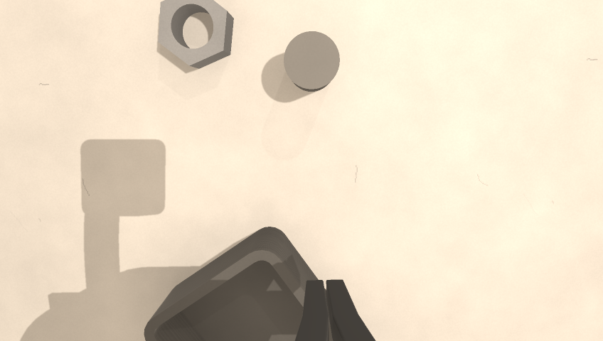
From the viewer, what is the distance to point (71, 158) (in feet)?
0.70

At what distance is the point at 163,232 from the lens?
22.1cm

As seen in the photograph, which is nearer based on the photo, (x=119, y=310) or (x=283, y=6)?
(x=283, y=6)

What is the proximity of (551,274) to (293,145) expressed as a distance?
6.51 inches

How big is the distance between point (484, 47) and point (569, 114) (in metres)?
0.06

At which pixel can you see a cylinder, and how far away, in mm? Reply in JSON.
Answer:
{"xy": [311, 60], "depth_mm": 166}

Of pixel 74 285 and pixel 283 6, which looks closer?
pixel 283 6

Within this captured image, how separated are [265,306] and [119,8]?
0.598ft

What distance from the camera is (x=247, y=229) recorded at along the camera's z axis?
21.9 centimetres

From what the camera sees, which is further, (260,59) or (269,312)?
(269,312)

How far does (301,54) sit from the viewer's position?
166 millimetres

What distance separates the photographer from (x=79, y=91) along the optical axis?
20.8 cm

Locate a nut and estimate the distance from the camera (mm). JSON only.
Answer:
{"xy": [176, 21], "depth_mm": 190}

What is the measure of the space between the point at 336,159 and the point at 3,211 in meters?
0.19

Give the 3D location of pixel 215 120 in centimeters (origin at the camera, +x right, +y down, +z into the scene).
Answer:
(-4.7, -2.7, 20.9)

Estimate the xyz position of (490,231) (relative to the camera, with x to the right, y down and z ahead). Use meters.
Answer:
(0.107, 0.034, 0.216)

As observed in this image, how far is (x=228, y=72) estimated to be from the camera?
20.4cm

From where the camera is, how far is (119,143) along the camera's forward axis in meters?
0.21

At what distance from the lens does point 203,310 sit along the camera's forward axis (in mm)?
225
